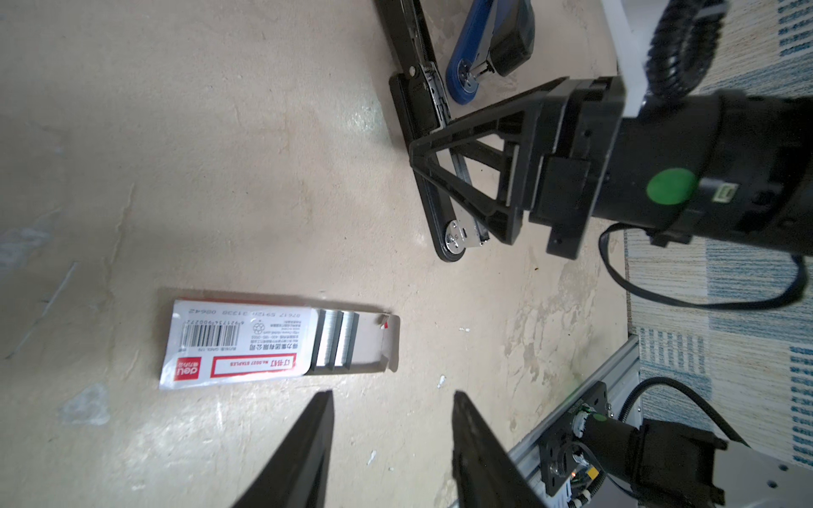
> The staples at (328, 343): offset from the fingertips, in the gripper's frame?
left by 3.9 centimeters, down by 5.0 centimeters, forward by 7.9 centimeters
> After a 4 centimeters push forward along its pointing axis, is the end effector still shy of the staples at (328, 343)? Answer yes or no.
yes
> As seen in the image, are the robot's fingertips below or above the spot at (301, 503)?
above
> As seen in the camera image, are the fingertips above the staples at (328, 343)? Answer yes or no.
no
